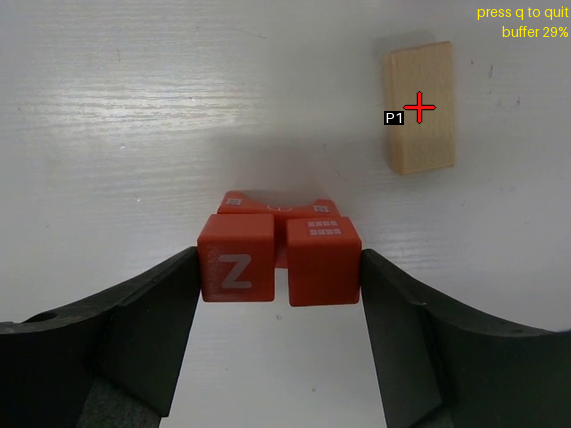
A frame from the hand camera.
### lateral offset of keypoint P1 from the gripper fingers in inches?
2.6 inches right

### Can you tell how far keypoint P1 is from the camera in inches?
6.5 inches

